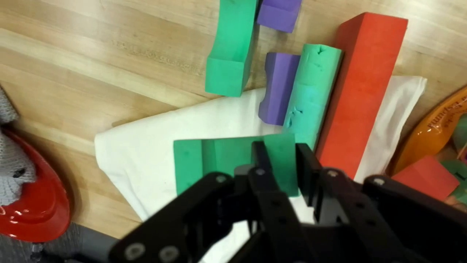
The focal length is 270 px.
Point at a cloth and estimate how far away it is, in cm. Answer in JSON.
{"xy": [133, 146], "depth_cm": 36.3}
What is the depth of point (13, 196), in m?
0.454
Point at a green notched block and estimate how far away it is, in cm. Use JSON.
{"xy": [231, 56], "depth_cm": 25.8}
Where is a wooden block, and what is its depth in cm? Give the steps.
Pixel: (318, 65)
Edges: (292, 90), (328, 99)
Apparent size = sqrt((328 - 292)^2 + (99 - 90)^2) = 37 px
Actual size ≈ 3.3 cm
Distance = focal length * actual size / apparent size = 270 * 3.3 / 37 = 24.1 cm
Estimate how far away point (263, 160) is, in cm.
14.0
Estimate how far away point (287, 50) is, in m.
0.309
